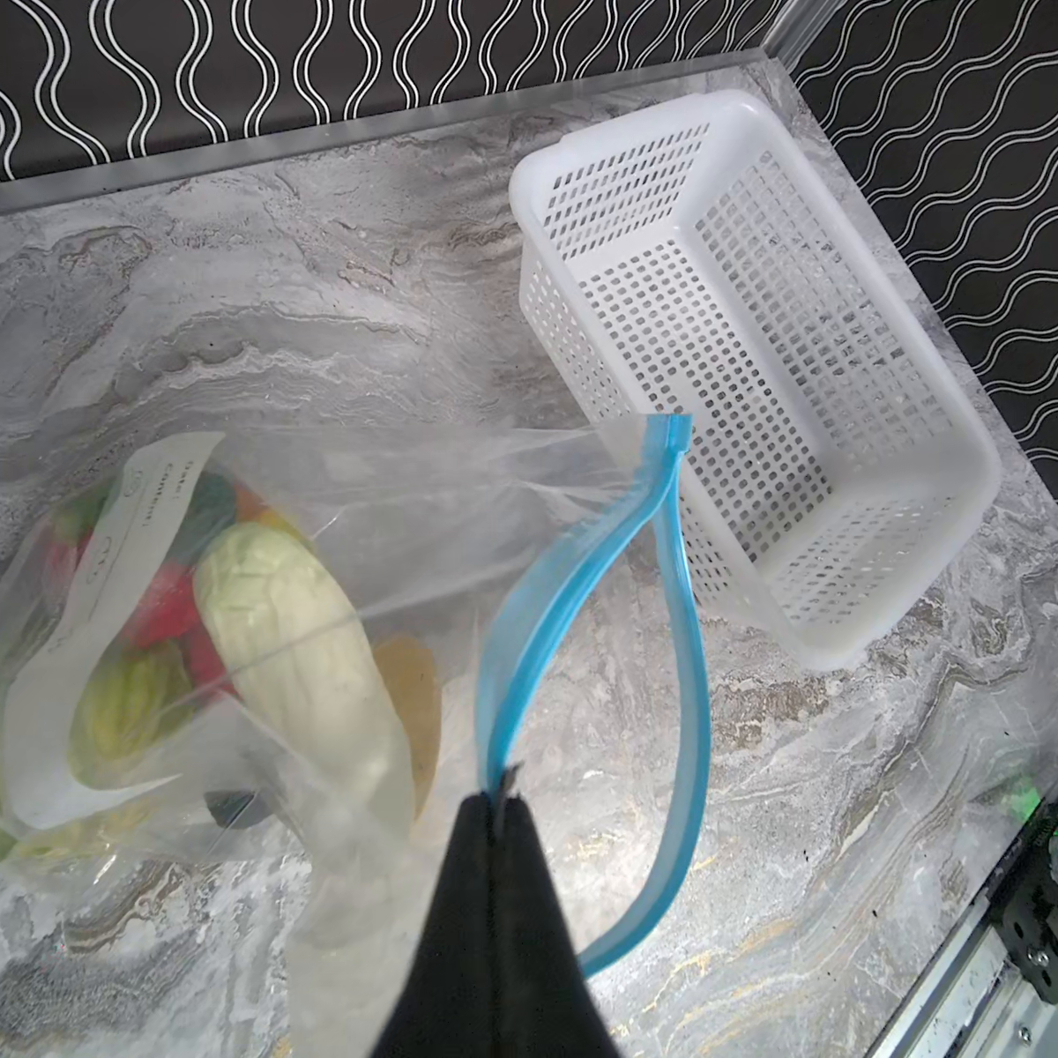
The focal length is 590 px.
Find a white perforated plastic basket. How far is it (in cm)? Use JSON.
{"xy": [712, 299], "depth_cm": 53.1}
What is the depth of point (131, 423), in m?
0.35
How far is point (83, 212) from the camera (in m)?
0.38
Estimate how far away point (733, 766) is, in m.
0.42
